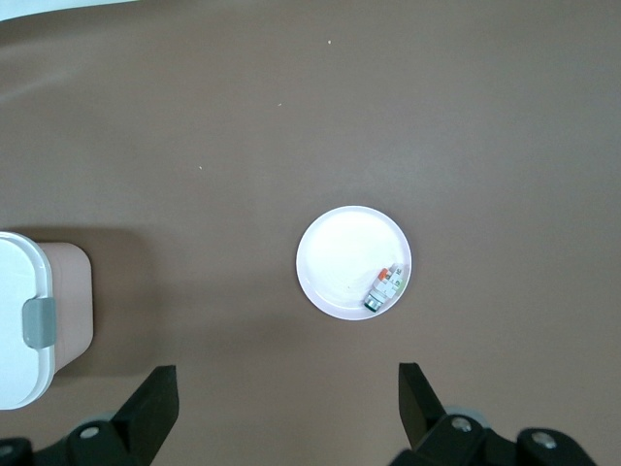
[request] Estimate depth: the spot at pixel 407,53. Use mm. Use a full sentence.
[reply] The spot at pixel 407,53 appears at a camera distance of 603 mm.
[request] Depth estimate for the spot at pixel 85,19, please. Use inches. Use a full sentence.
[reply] From the viewpoint of this photo, the spot at pixel 85,19 is 25 in away.
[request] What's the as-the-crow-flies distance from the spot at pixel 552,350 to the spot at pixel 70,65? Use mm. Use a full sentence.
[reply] Between the spot at pixel 552,350 and the spot at pixel 70,65, the distance is 935 mm.
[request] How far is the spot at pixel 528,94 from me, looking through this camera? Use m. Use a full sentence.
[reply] The spot at pixel 528,94 is at a depth of 0.60 m.
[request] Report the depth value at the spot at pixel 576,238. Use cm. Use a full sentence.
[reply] From the viewpoint of this photo, the spot at pixel 576,238 is 60 cm away.
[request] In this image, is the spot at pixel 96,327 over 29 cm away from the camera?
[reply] Yes.
